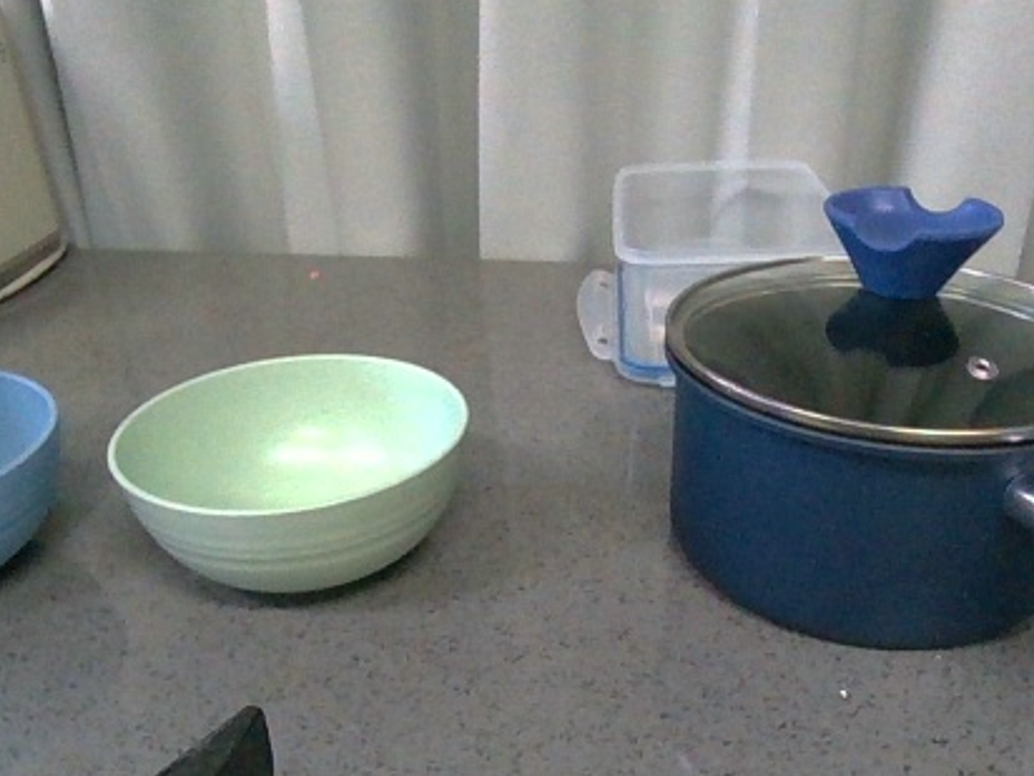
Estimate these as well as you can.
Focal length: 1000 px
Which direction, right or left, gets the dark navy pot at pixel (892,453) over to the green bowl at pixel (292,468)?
Left.
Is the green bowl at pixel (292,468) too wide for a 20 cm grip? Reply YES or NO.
NO.
